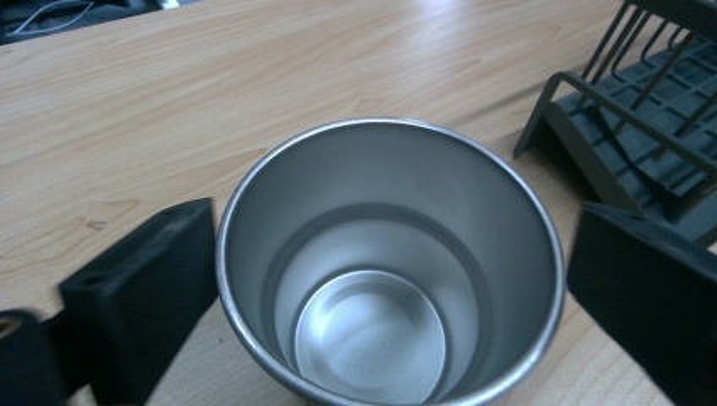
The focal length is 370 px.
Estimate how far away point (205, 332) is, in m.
0.152
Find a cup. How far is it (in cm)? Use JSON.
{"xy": [389, 254], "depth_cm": 13.8}
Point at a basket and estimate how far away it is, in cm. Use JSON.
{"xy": [643, 127], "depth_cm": 14.8}
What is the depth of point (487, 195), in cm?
10.6
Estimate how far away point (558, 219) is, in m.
0.192
